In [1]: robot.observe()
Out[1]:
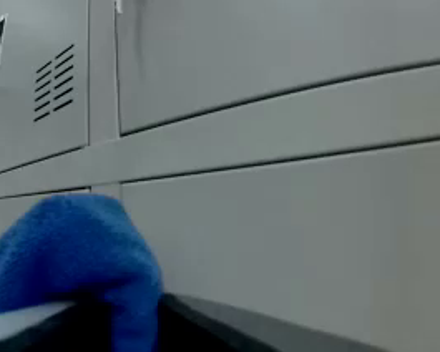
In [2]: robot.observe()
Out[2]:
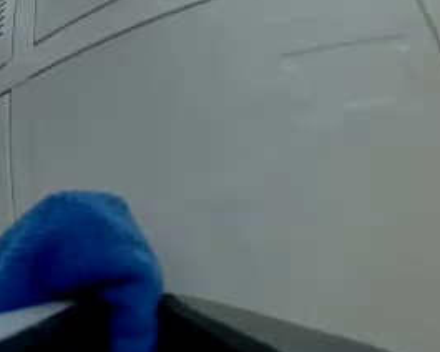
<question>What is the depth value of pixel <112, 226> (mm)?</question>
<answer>Approx. 83 millimetres</answer>
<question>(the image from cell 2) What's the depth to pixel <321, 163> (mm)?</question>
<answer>Approx. 120 millimetres</answer>
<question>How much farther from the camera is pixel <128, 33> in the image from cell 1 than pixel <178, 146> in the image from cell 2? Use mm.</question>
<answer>27 millimetres</answer>
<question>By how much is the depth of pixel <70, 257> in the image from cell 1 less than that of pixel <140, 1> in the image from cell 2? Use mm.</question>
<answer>64 millimetres</answer>
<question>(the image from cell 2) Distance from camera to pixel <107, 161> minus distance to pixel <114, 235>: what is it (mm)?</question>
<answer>Approx. 55 millimetres</answer>
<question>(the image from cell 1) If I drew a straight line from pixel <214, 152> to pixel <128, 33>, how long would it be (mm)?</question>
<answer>Approx. 112 millimetres</answer>
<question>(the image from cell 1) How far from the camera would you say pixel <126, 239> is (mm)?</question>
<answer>Approx. 86 millimetres</answer>
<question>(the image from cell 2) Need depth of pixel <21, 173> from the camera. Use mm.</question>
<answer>Approx. 151 millimetres</answer>
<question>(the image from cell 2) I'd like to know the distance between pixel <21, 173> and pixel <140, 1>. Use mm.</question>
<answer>Approx. 156 millimetres</answer>
